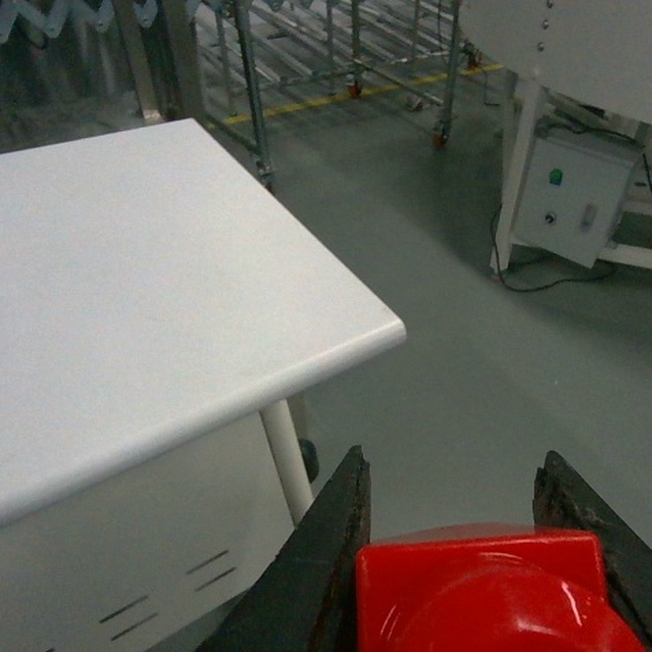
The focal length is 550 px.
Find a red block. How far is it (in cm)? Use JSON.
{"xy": [496, 596], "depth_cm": 6.1}
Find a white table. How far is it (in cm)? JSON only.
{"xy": [119, 288], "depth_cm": 46.5}
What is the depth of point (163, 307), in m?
0.446
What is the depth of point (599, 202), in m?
1.454
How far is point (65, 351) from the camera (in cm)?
40.8
